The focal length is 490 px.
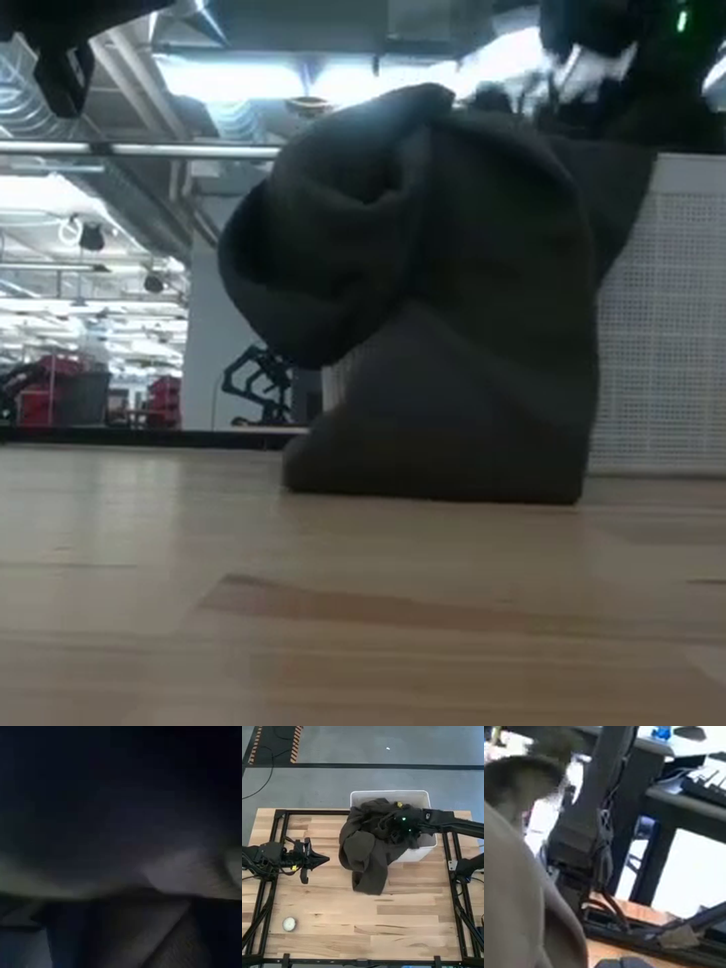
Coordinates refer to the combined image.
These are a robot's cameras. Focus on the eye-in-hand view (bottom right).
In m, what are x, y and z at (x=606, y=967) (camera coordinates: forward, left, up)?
(0.096, 0.000, -0.024)

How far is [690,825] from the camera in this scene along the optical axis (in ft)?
3.394

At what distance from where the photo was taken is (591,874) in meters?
0.669

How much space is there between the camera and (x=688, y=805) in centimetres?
102.4

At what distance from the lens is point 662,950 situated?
2.512ft

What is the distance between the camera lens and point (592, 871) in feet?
2.192

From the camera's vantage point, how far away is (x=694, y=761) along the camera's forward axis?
1.268m

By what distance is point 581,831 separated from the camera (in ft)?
2.109

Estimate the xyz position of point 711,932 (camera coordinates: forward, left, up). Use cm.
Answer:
(84.9, -18.0, -14.7)

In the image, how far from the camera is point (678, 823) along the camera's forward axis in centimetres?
103.7

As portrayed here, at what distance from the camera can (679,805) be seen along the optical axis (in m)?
1.025
